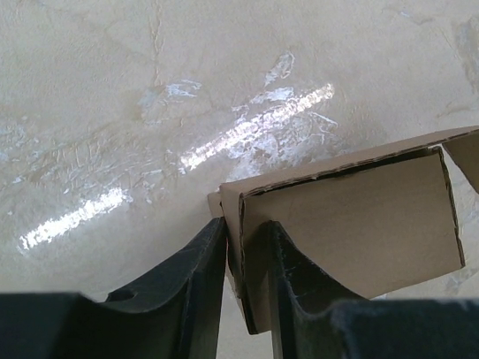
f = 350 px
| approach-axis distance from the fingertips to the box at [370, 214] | 0.009 meters |
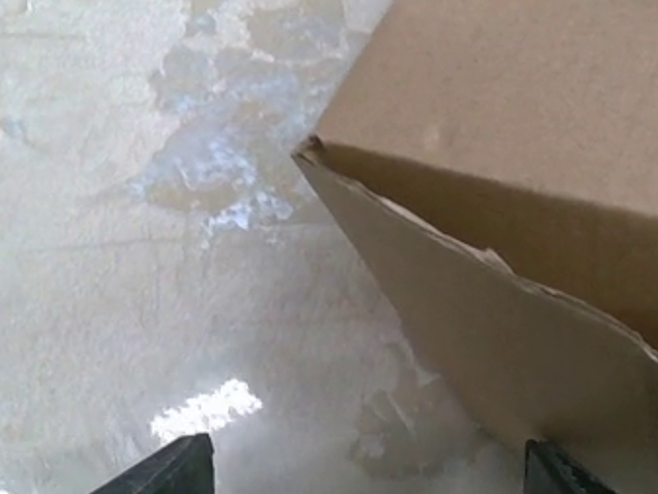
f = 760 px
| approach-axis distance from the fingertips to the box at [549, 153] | 0.006 meters |
